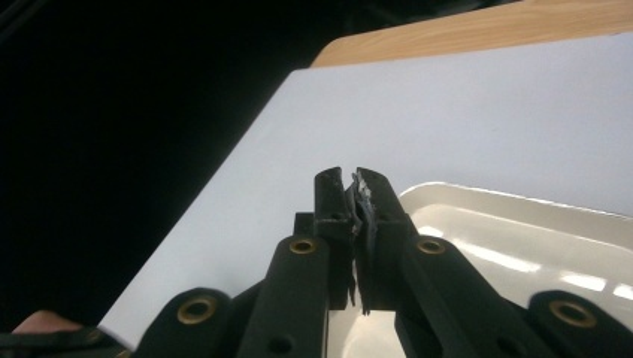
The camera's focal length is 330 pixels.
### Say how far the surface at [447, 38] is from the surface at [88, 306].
40.0 inches

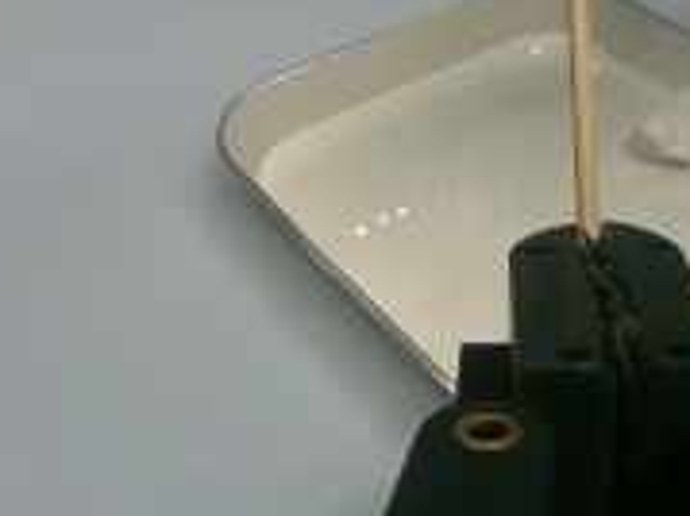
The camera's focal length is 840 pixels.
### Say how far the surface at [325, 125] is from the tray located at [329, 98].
0.3 inches

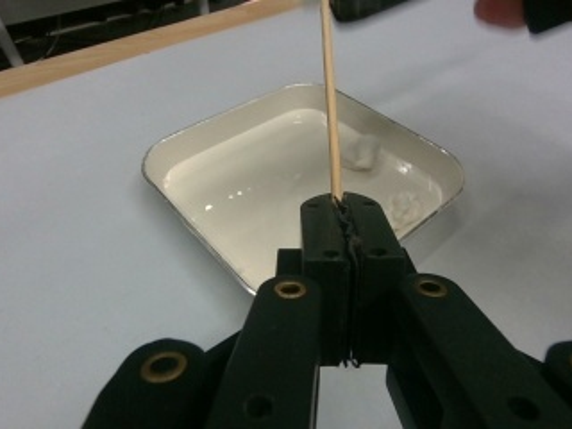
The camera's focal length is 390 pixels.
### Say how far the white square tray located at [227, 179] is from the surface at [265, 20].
9.9 inches

